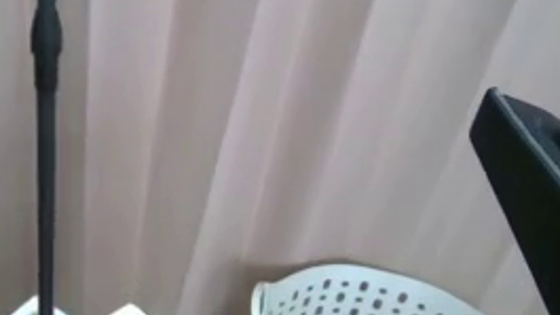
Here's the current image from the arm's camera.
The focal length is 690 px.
Question: Please compute the straight-line distance between point (165, 214) and point (301, 146). Answer in feet. Just the number.
Answer: 0.9

Question: What's the distance to point (129, 201) from the camera position in feet? Just the number.
Answer: 4.0

Question: How far into the scene is point (301, 146), counting from the camera in feet? Just the number.
Answer: 3.7

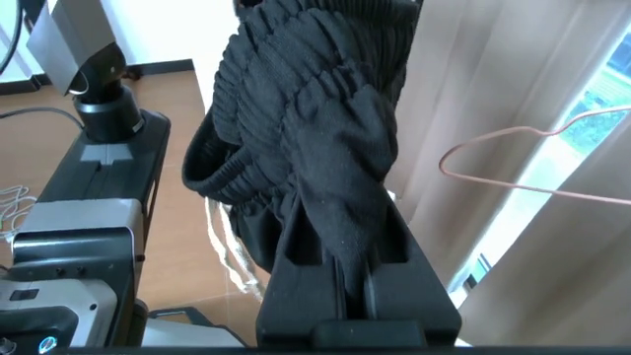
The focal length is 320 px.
Question: Please compute the straight-line distance between point (554, 336) and point (581, 113). Answer in feet. Just the number.
Answer: 1.7

Question: What's the distance to point (550, 35) from the camera position in feet? Just the number.
Answer: 2.1

Question: How far into the scene is point (170, 65), counting from the camera in feet? Just the number.
Answer: 7.5

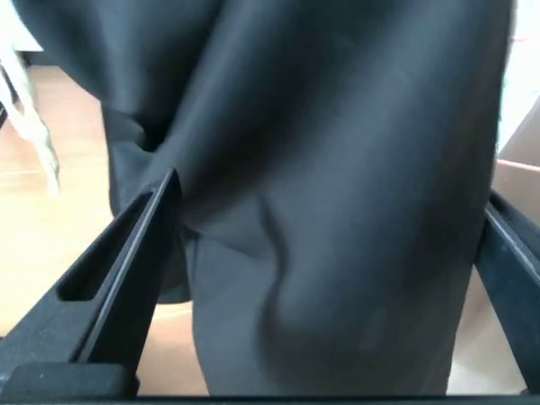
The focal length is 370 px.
Question: Please compute the straight-line distance between point (70, 245) and point (525, 63). Answer in feet. Just the number.
Answer: 4.5

Question: What's the distance to point (54, 79) from the camera position in feet? Just the number.
Answer: 6.7

Question: How far into the scene is point (17, 261), counting from the camera in feet? Just the number.
Answer: 4.0

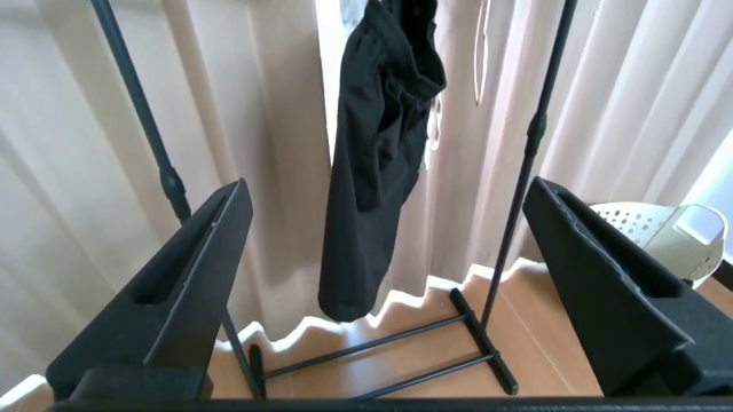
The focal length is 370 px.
Question: Please compute the straight-line distance between point (417, 264) and point (448, 386). Answer in feet. Just the number.
Answer: 1.3

Question: What's the distance to point (448, 386) from the camera position in feet? Just the number.
Answer: 3.9

Question: How far into the scene is point (46, 292), counting from the camera in feet? Just the number.
Answer: 3.3

